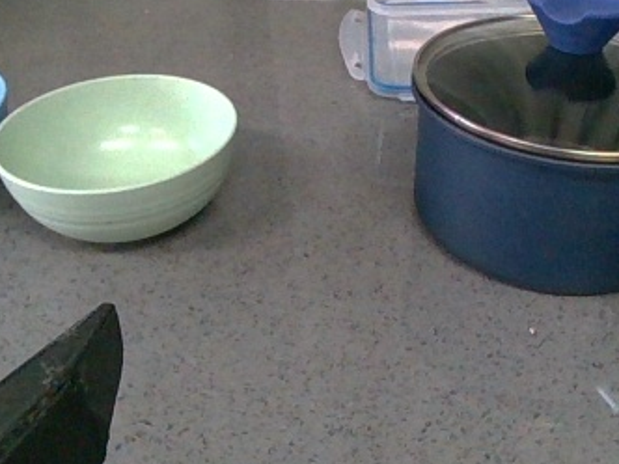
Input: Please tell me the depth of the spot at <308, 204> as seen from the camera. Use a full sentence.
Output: From where the picture was taken, the spot at <308, 204> is about 0.456 m away.
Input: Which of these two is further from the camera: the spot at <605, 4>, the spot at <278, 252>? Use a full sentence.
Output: Measured from the camera, the farther of the spot at <605, 4> and the spot at <278, 252> is the spot at <278, 252>.
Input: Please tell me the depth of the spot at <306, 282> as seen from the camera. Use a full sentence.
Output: The distance between the lens and the spot at <306, 282> is 0.399 m.
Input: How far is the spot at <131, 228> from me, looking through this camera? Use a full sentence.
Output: The distance from the camera to the spot at <131, 228> is 0.394 m.
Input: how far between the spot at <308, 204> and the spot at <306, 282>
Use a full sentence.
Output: The distance of the spot at <308, 204> from the spot at <306, 282> is about 0.072 m.
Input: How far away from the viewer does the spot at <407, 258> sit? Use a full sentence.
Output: From the lens, the spot at <407, 258> is about 0.411 m away.
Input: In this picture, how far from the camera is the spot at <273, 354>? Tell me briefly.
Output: The depth of the spot at <273, 354> is 0.358 m.
